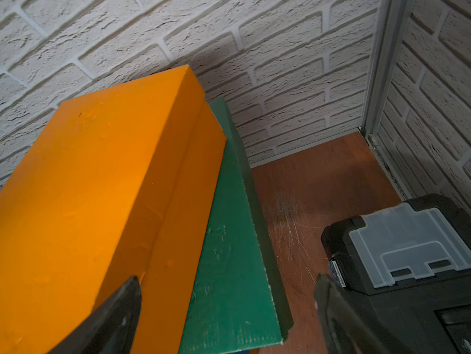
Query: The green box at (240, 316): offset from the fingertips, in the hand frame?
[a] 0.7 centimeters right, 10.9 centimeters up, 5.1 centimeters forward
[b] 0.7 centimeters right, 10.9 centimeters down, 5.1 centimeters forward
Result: b
